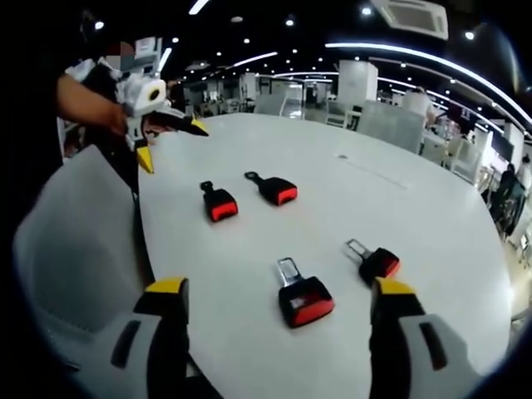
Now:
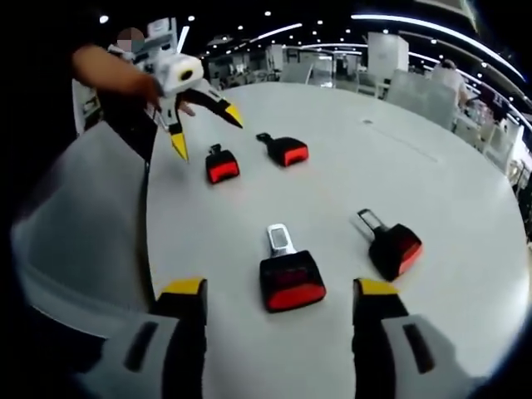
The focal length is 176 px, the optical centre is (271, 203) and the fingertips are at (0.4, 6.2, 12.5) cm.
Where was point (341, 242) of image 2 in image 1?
[335, 267]
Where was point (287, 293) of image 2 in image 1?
[305, 310]
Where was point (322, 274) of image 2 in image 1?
[329, 292]
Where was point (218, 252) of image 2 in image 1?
[234, 284]
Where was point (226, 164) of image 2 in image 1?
[226, 204]
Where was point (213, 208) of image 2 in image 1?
[218, 246]
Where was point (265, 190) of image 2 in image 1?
[264, 228]
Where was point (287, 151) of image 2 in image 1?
[280, 192]
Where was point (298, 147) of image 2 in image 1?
[289, 188]
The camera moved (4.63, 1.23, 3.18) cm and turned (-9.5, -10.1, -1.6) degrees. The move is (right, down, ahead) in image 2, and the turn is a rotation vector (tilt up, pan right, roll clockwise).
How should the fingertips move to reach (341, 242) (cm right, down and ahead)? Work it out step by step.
Match in image 1: (335, 267)
Lens distortion: too large to triangulate
Estimated depth ≈ 17.4 cm
Right of the camera ≈ 7.4 cm
Down from the camera ≈ 4.2 cm
Offset = (right, down, depth) − fingertips = (7.4, 4.2, 17.4) − (0.4, 6.2, 12.5) = (7.0, -2.0, 4.9) cm
Between the fingers? no
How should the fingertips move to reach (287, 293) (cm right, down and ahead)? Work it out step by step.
Match in image 1: (305, 310)
Lens distortion: too large to triangulate
Estimated depth ≈ 12.0 cm
Right of the camera ≈ 1.2 cm
Down from the camera ≈ 6.8 cm
Offset = (right, down, depth) − fingertips = (1.2, 6.8, 12.0) − (0.4, 6.2, 12.5) = (0.8, 0.6, -0.5) cm
Between the fingers? yes
